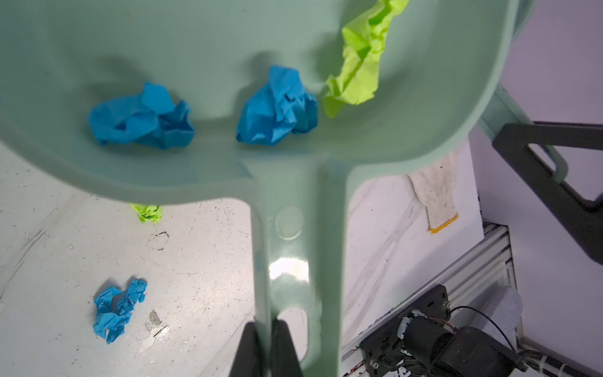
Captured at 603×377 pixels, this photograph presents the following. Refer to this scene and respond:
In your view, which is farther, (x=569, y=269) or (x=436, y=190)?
(x=569, y=269)

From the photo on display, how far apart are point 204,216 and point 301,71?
0.831 feet

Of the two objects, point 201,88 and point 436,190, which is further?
point 436,190

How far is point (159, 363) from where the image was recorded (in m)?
0.297

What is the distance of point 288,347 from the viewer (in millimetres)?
80

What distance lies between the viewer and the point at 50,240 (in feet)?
0.774

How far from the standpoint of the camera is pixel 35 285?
23.2 centimetres

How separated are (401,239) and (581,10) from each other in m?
0.372

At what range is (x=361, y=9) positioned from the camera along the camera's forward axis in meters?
0.100

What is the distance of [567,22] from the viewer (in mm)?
424

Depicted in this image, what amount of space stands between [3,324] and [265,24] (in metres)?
0.351

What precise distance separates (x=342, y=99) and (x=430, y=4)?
0.145 feet

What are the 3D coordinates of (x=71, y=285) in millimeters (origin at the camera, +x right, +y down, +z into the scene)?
(-238, 94, 247)

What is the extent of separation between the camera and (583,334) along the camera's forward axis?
596 mm

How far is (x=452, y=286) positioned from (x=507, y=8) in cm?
56.2

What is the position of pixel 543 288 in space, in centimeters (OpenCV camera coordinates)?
(48.6, 19.0, 62.0)

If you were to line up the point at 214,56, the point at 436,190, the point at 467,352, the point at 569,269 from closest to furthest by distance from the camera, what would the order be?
the point at 214,56 → the point at 467,352 → the point at 436,190 → the point at 569,269

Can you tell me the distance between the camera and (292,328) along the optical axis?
15.11 inches

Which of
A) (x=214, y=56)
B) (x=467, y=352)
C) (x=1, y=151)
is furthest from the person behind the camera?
(x=467, y=352)

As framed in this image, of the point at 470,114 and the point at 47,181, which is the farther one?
the point at 47,181

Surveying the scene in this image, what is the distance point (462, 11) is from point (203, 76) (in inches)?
3.56

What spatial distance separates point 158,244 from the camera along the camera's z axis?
0.941 ft

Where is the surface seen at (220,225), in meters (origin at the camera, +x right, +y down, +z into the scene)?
(-0.103, 0.043, 0.322)
